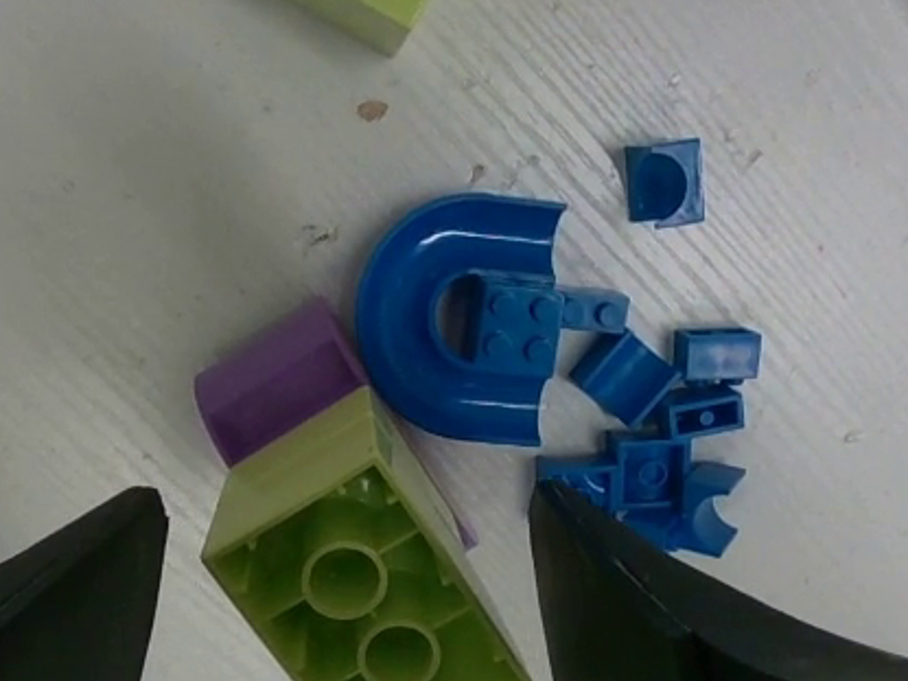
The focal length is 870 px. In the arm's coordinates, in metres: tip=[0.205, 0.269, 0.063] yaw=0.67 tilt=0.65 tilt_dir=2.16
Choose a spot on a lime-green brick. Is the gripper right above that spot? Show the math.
Lime-green brick: at (335, 548)
Going straight down, the gripper lands at: (346, 501)
Error right in the picture ≈ -0.002 m
Error up in the picture ≈ -0.001 m
Picture right, in the arm's axes = (cos(yaw), sin(yaw)) = (cos(0.67), sin(0.67)) = (0.784, 0.621)
Picture up, in the arm's axes = (-sin(yaw), cos(yaw)) = (-0.621, 0.784)
Move = error right · picture right + error up · picture up = -0.002 · (0.784, 0.621) + (-0.001) · (-0.621, 0.784) = (-0.001, -0.002) m
New position = tip + move = (0.205, 0.269) + (-0.001, -0.002) = (0.204, 0.267) m
Length of the move = √((-0.001)² + (-0.002)²) = 0.002 m
Lined up (within 0.02 m)? 0.002 < 0.02, so yes
